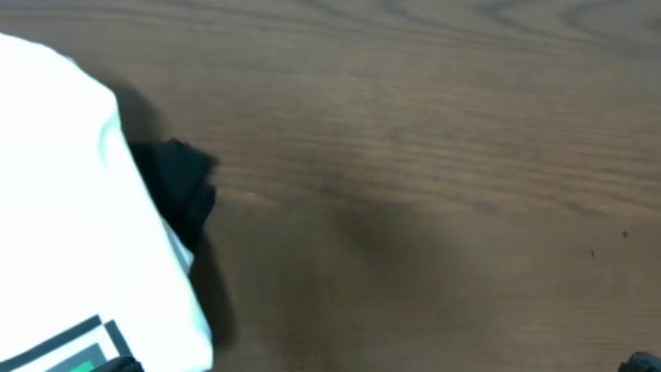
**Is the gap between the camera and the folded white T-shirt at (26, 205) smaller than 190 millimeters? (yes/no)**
no

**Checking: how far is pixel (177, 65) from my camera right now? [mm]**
About 486 millimeters.

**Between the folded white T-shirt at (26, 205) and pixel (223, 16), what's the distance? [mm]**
About 292 millimeters, straight-line.

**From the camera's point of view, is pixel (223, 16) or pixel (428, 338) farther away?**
Farther: pixel (223, 16)

